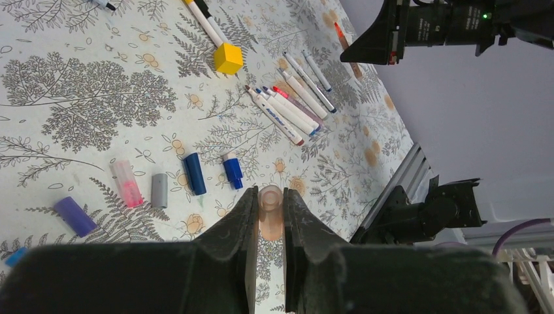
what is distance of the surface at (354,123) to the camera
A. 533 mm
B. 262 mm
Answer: A
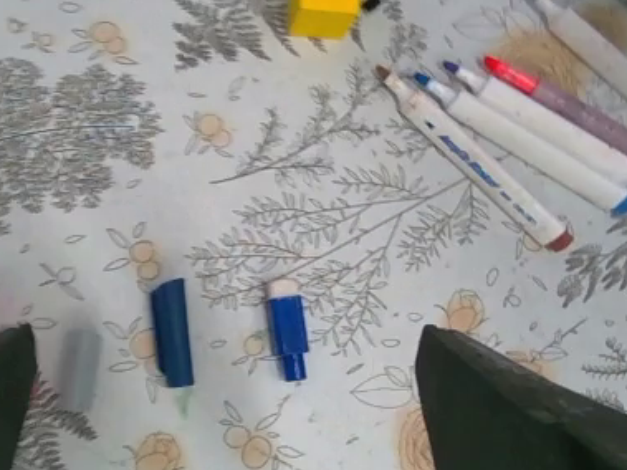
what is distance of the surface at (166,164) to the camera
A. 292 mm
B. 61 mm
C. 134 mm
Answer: A
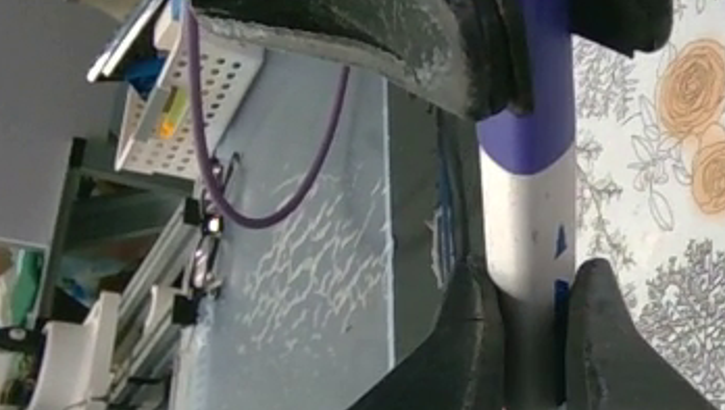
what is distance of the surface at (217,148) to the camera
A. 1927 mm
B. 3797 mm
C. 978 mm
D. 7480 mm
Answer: C
